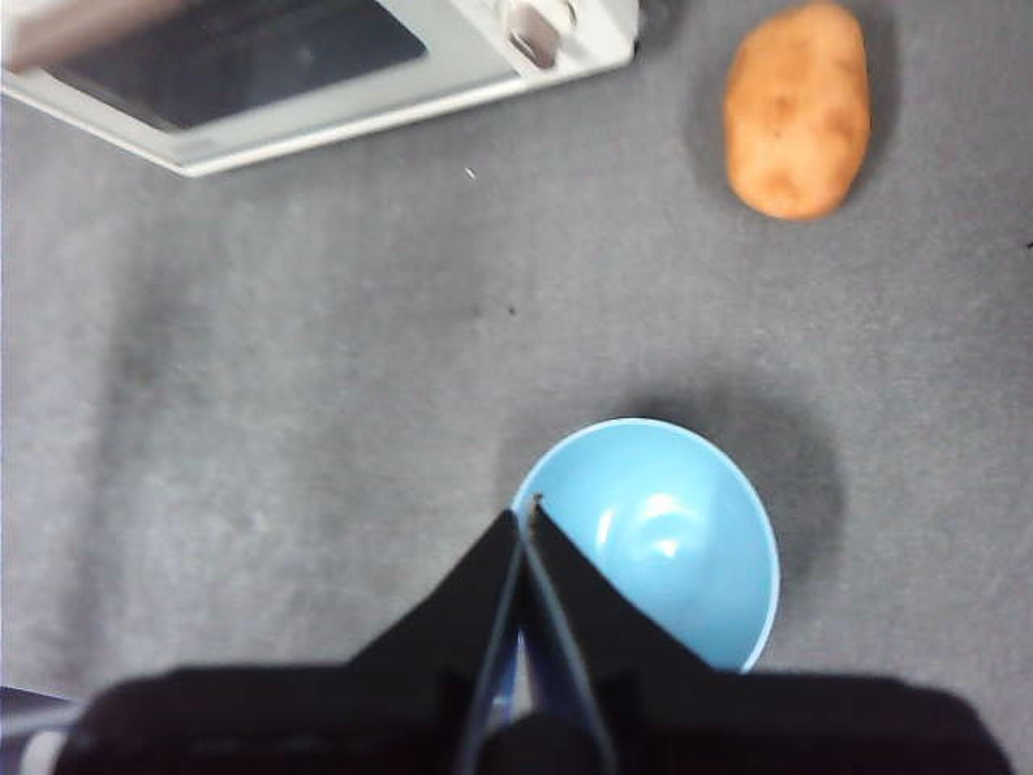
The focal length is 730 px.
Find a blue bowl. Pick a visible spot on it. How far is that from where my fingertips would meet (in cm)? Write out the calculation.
Where the fingertips would meet: at (528, 525), depth: about 13.4 cm
Blue bowl: at (651, 501), depth: about 35.4 cm
Forward = object depth - fingertip depth = 35.4 - 13.4 = 22.0 cm
Right of the fingertips: about 5.9 cm
Down from the fingertips: about 3.1 cm
Distance = sqrt(forward^2 + right^2 + down^2) = sqrt(22.0^2 + 5.9^2 + 3.1^2) = 23.0 cm
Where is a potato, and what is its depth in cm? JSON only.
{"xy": [798, 121], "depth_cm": 30.5}
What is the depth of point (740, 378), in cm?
34.9
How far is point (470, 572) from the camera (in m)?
0.102
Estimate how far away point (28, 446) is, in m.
0.636
